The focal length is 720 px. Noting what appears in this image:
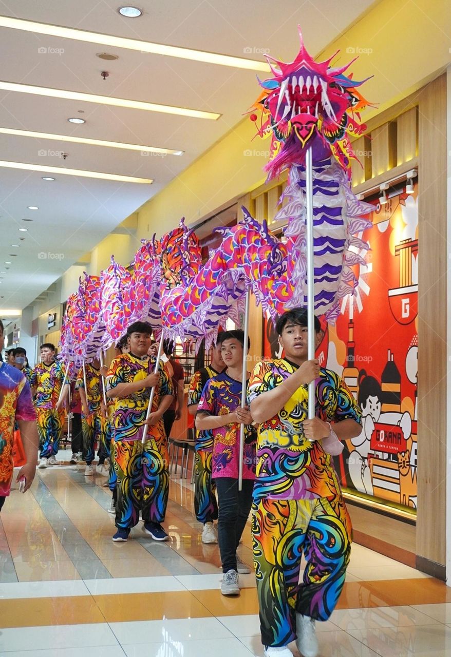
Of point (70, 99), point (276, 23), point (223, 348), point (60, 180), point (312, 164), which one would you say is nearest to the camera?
point (312, 164)

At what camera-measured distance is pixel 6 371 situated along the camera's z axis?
340 cm

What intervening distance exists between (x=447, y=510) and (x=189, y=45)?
3.94 m

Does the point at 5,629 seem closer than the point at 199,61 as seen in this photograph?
Yes

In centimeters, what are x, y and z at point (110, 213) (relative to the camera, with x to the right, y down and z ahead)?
(-176, -176, 1095)

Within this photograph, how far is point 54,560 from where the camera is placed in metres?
4.73

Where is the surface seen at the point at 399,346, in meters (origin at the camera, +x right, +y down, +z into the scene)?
(1.26, 0.13, 5.20)

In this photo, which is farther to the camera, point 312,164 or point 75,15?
point 75,15

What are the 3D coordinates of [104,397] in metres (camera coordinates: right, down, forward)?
(-1.30, 0.74, 7.70)

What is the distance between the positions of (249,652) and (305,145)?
7.32 feet

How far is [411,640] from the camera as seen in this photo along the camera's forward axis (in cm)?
336

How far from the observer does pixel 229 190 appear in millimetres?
7844

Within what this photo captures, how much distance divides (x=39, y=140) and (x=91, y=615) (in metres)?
5.78

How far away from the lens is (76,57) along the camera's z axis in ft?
19.4

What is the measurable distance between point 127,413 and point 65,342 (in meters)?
4.35

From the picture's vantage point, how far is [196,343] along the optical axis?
16.8 ft

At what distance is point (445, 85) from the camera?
4.44 m

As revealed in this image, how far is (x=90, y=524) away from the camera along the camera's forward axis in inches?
236

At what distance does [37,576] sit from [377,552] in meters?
2.39

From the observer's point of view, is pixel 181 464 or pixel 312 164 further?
pixel 181 464

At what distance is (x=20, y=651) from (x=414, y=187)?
3803 millimetres

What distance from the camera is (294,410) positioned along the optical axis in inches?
119

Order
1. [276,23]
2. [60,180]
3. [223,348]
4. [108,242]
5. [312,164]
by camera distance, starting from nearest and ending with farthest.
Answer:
[312,164] → [223,348] → [276,23] → [60,180] → [108,242]
